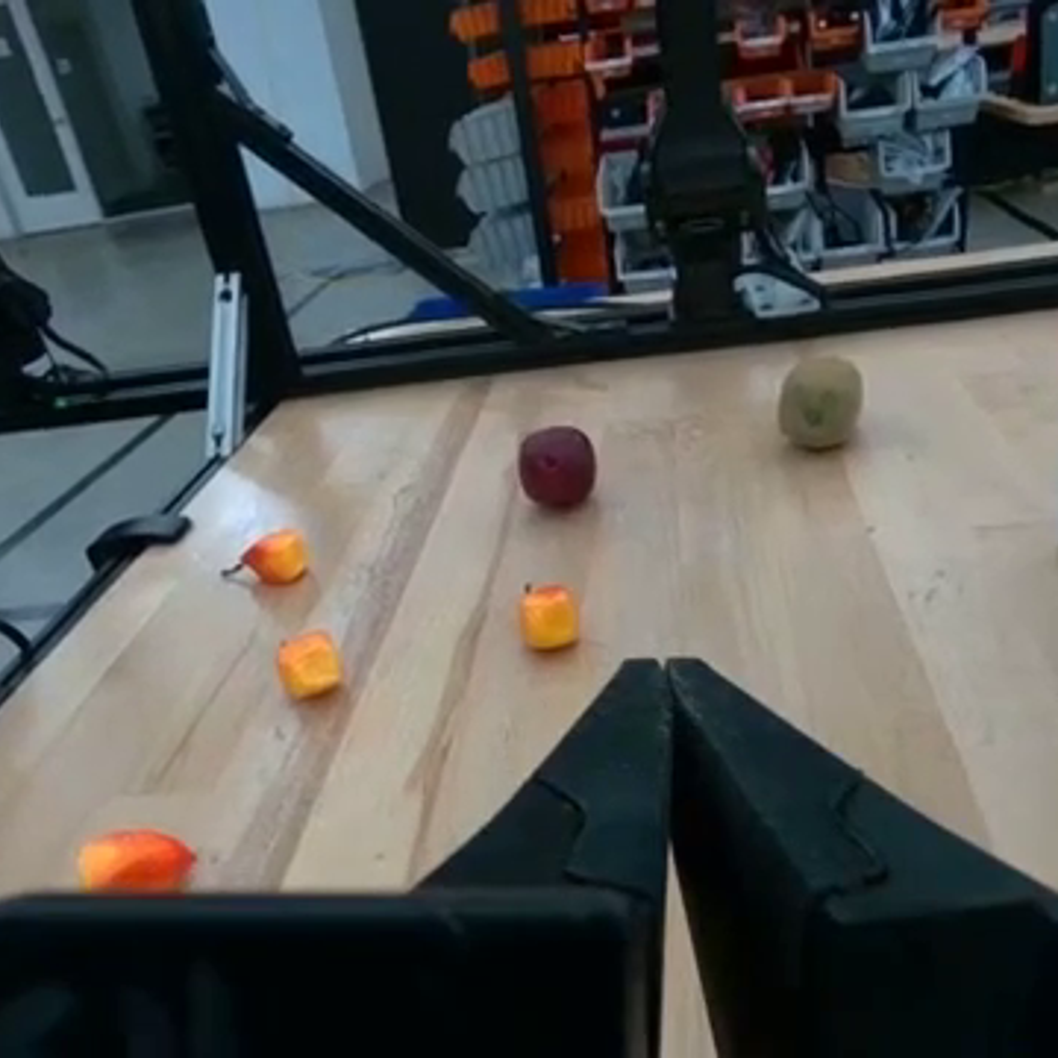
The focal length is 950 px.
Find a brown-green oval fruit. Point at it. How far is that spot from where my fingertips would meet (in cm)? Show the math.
Where the fingertips would meet: at (658, 694), depth ~ 10.9 cm
Brown-green oval fruit: at (818, 407), depth ~ 53.9 cm
Ahead = object depth - fingertip depth = 53.9 - 10.9 = 43.0 cm
Right of the fingertips ~ 13.3 cm
Down from the fingertips ~ -9.0 cm
Straight-line distance = sqrt(ahead**2 + right**2 + down**2) = sqrt(43.0**2 + 13.3**2 + (-9.0)**2) = 45.9 cm
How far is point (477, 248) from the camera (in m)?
3.00
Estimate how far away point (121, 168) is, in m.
5.35
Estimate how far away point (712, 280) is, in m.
0.73
